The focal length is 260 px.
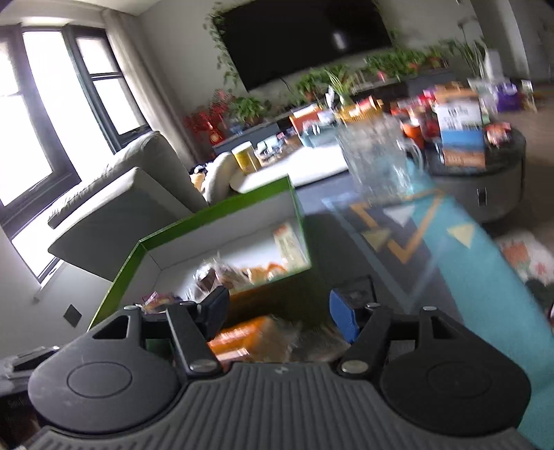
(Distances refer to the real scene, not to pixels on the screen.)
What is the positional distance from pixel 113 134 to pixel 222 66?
1275mm

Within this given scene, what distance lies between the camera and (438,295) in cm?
18.5

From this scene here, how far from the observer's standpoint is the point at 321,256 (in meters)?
0.297

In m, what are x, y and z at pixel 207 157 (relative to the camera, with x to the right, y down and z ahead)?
(-0.758, -0.769, 2.570)

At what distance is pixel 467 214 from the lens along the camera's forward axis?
0.236 m

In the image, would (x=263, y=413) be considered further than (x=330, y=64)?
No

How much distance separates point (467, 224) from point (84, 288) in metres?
1.505

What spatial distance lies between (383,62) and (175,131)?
2.140 m

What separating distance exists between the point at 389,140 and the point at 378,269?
151 millimetres

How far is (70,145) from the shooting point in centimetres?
125.8

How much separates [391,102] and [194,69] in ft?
6.582

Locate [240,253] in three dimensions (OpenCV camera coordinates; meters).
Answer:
(-0.056, 0.034, 0.371)

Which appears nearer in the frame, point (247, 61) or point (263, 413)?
point (263, 413)

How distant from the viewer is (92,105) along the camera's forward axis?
1.455m

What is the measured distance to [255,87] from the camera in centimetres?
228.8

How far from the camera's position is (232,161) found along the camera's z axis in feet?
3.898

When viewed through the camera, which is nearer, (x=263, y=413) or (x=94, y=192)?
(x=263, y=413)

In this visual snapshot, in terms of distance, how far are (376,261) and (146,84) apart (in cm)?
256.4

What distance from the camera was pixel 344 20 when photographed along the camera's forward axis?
184.6cm

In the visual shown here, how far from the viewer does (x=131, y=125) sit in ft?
6.431

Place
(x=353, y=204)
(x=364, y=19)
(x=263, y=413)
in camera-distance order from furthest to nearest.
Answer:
(x=364, y=19) → (x=353, y=204) → (x=263, y=413)

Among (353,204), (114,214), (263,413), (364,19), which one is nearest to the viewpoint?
(263,413)

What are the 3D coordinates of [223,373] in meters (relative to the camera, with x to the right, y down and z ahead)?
(-0.014, 0.036, 0.056)
